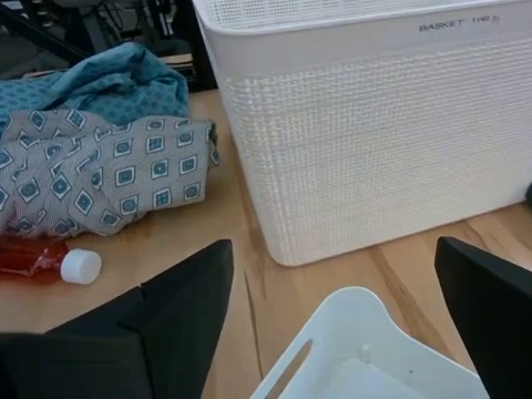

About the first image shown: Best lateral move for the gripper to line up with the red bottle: left.
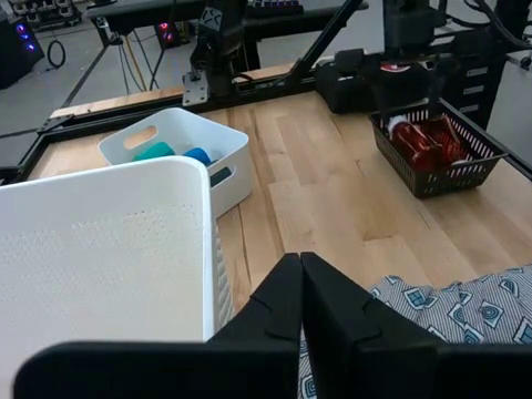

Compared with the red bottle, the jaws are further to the left in the image.
